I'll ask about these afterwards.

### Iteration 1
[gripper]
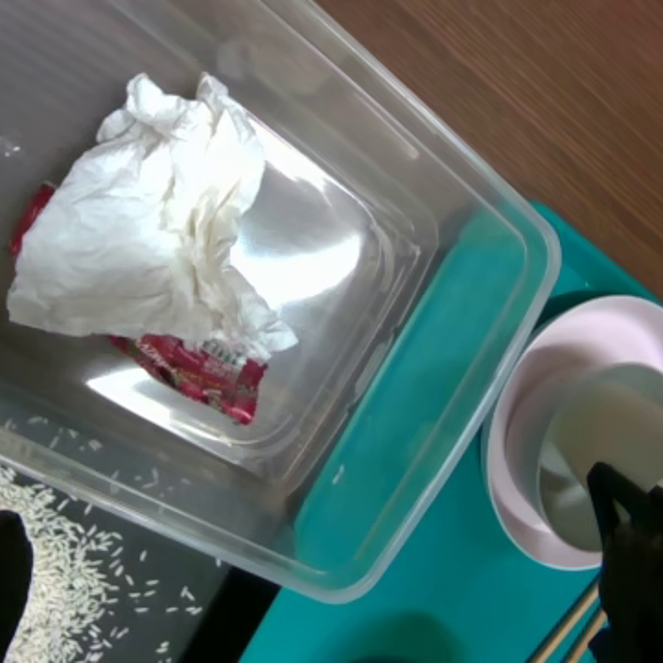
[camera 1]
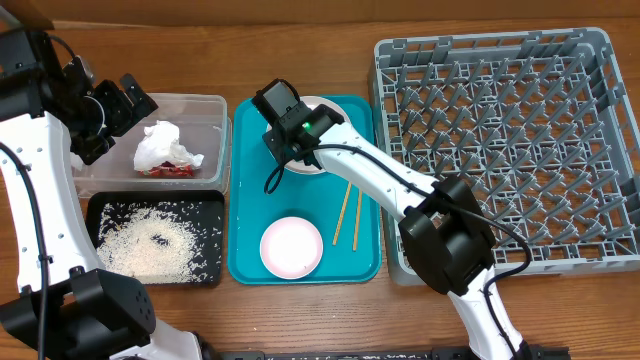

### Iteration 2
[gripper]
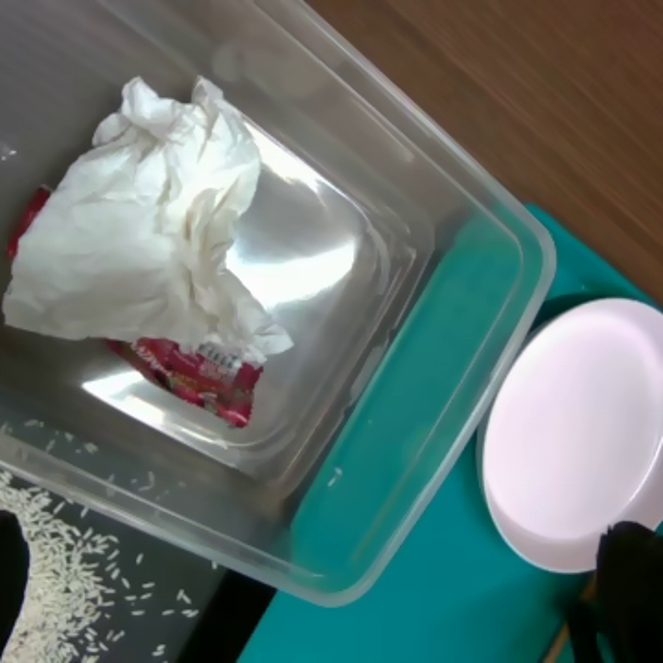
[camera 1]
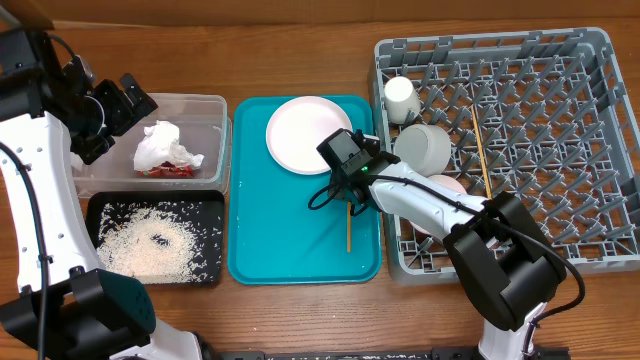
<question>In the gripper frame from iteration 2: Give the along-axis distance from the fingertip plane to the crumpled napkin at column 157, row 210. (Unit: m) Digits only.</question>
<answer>0.19</answer>
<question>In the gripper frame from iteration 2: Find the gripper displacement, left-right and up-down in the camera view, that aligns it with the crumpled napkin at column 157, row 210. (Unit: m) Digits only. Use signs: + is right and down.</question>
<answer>[-0.07, -0.01]</answer>
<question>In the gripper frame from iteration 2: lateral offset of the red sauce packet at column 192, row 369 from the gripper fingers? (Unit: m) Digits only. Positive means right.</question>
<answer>-0.06</answer>
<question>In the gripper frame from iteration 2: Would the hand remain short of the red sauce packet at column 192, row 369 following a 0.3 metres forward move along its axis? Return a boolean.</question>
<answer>false</answer>
